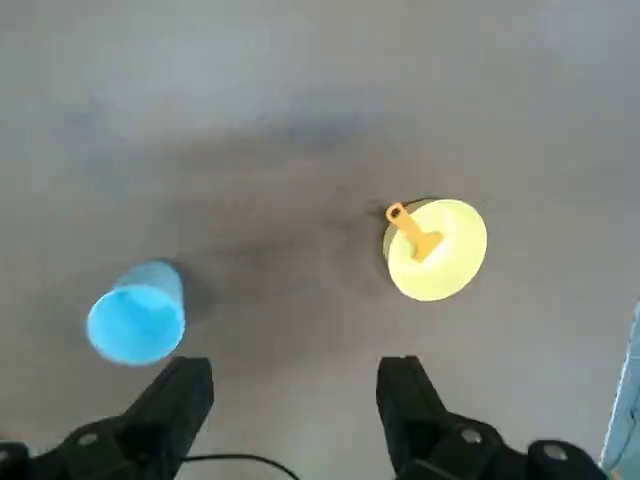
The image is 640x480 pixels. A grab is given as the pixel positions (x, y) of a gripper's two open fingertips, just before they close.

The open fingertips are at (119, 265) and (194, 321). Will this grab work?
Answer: Yes

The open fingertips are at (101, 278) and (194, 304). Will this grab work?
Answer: Yes

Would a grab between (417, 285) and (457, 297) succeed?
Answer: No

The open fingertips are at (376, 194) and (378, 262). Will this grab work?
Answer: No

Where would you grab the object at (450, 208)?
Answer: [[384, 284], [431, 223]]

